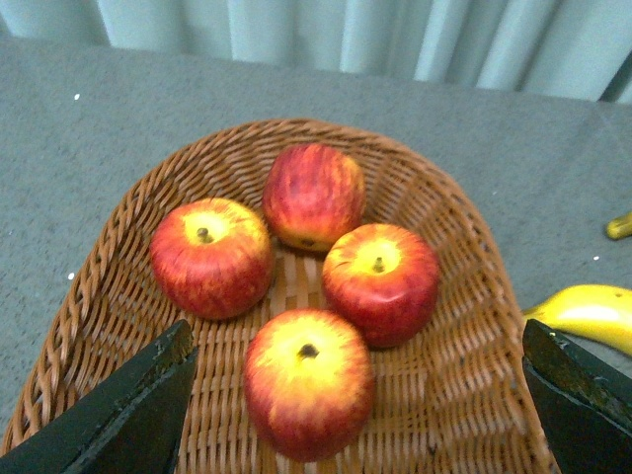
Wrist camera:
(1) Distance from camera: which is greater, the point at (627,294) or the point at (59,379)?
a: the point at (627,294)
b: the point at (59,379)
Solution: a
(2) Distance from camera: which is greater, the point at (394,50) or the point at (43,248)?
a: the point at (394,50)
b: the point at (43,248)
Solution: a
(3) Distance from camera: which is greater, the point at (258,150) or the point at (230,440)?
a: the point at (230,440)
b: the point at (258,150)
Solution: b
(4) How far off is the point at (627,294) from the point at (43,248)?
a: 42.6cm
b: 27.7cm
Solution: a
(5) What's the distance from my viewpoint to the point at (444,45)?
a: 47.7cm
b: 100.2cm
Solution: a
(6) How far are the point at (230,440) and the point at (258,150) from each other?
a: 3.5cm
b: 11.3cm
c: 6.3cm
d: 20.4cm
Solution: d
